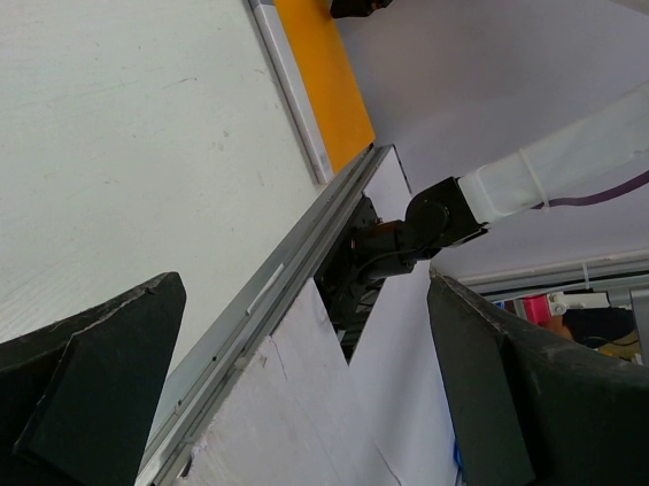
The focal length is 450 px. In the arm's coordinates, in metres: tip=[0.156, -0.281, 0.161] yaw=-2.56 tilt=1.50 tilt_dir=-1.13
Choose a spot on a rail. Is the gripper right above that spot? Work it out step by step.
Rail: at (294, 264)
Spot straight below the gripper: (40, 346)
Error right in the picture ~ 0.209 m
Error up in the picture ~ 0.133 m
Picture right, in the arm's axes = (cos(yaw), sin(yaw)) = (cos(-2.56), sin(-2.56)) = (-0.836, -0.549)
Picture up, in the arm's axes = (-sin(yaw), cos(yaw)) = (0.549, -0.836)
Move = error right * picture right + error up * picture up = 0.209 * (-0.836, -0.549) + 0.133 * (0.549, -0.836) = (-0.102, -0.226) m
Target = tip + move = (0.156, -0.281) + (-0.102, -0.226) = (0.054, -0.507) m
Length of the move = sqrt((-0.102)**2 + (-0.226)**2) = 0.248 m
Lined up (within 0.02 m)? 0.248 >= 0.02, so no
